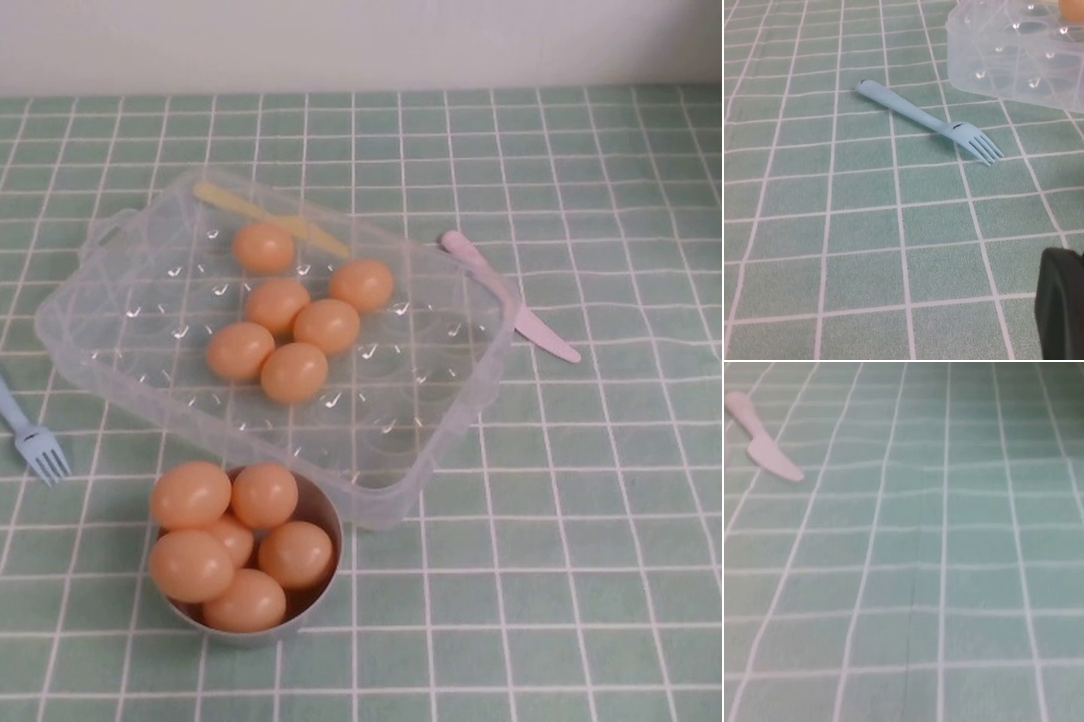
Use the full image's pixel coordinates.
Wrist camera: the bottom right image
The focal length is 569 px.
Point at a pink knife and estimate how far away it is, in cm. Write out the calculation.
Pixel: (760, 448)
Edge pixels: (746, 449), (768, 433)
Span in the image = √((768 − 746)² + (449 − 433)²) = 27 px
Actual span ≈ 2.3 cm
Distance = focal length × actual span / span in the image = 569 × 2.3 / 27 = 48.5 cm
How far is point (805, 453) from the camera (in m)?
0.463
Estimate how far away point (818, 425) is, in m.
0.503
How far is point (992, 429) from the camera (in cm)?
49.5
